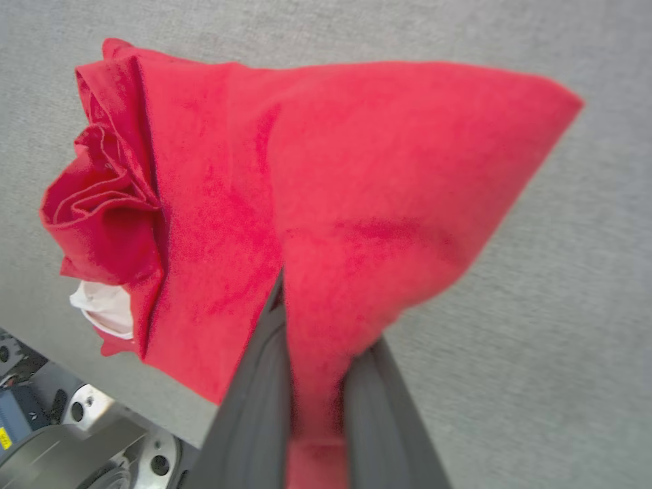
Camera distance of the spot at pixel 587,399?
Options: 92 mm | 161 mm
161 mm
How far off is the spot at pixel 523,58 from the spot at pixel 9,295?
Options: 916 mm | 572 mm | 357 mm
357 mm
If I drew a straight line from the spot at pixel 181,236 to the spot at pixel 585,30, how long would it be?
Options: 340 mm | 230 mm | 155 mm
230 mm
